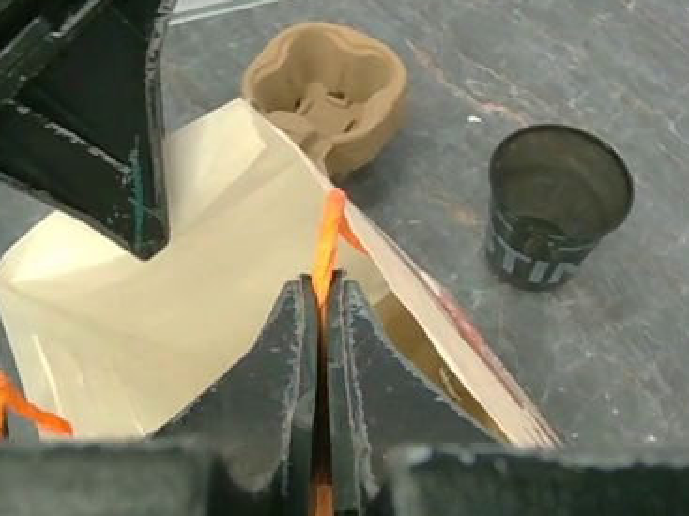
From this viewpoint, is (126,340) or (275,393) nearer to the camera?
(275,393)

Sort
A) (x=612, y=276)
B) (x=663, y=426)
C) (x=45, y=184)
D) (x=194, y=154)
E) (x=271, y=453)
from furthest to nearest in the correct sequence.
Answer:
(x=612, y=276)
(x=663, y=426)
(x=194, y=154)
(x=45, y=184)
(x=271, y=453)

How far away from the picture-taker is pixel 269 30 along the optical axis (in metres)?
0.69

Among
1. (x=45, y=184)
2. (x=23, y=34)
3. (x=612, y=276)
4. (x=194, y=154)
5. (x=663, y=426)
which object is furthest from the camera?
(x=612, y=276)

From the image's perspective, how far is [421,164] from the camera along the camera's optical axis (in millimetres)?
619

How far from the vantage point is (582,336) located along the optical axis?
548 millimetres

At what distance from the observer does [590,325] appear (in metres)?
0.55

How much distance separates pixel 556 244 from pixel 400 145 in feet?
0.59

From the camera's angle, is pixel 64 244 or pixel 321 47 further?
pixel 321 47

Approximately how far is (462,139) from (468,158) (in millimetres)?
18

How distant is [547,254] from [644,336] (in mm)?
107

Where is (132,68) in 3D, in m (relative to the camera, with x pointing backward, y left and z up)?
(-0.234, 0.062, 0.056)

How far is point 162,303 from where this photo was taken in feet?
0.98

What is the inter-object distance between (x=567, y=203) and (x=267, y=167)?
1.071ft

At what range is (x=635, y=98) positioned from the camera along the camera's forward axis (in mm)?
665

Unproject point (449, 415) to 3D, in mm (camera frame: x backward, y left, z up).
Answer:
(-85, -11, -16)

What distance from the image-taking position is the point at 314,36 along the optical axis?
58.8 cm

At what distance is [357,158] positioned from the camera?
0.55 m

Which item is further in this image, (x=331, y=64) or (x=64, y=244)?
(x=331, y=64)

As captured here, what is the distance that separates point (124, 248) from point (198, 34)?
1.471 feet

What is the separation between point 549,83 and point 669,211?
0.479 feet

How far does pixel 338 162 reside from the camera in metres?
0.55

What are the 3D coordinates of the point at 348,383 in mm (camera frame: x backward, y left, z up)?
(-95, 0, -14)
